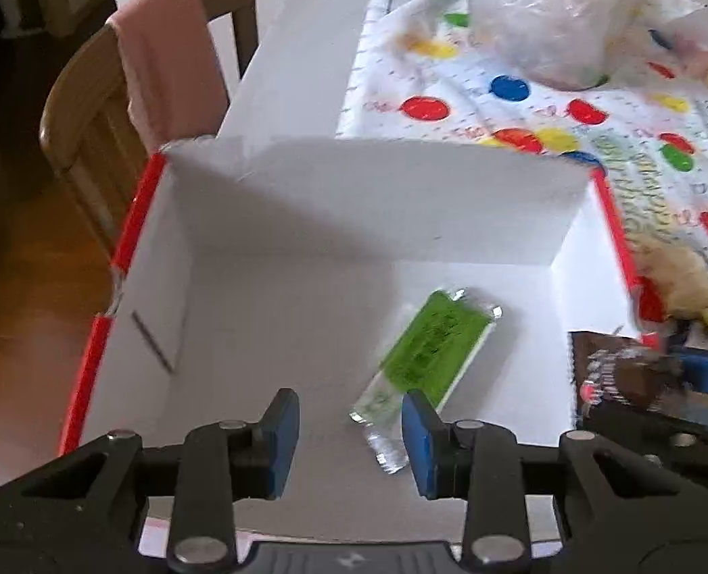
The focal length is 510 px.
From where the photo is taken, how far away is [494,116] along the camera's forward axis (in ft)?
1.560

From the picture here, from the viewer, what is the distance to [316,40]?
560mm

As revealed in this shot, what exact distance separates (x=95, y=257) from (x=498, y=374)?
4.160 ft

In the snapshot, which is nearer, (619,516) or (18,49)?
(619,516)

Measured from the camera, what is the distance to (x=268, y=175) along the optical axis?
1.012 ft

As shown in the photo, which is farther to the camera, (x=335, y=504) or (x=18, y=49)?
(x=18, y=49)

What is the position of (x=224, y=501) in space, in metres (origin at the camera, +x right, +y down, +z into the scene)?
(-0.020, 0.034, 0.072)

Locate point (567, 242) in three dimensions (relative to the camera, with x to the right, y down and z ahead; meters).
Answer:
(0.152, -0.032, 0.337)

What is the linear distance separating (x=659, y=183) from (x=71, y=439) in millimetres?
521

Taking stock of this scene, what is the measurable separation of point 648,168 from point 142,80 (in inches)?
25.13

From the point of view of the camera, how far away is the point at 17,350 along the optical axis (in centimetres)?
111.6

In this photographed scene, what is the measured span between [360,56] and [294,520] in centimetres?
46.9

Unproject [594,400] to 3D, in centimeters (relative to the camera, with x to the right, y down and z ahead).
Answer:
(8.3, 3.9, 15.7)

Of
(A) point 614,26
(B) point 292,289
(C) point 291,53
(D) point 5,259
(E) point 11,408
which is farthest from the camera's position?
(D) point 5,259

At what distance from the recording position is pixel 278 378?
0.320m

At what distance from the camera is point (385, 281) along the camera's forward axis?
0.361 meters

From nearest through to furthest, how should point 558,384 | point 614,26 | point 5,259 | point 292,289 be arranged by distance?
point 558,384 < point 292,289 < point 614,26 < point 5,259

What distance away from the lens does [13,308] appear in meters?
1.184

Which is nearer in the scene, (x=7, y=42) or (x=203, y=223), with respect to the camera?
(x=203, y=223)

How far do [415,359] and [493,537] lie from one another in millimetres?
244

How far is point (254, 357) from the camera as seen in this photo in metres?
0.327

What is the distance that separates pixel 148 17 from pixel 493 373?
614 millimetres

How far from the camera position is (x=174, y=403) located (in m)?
0.307
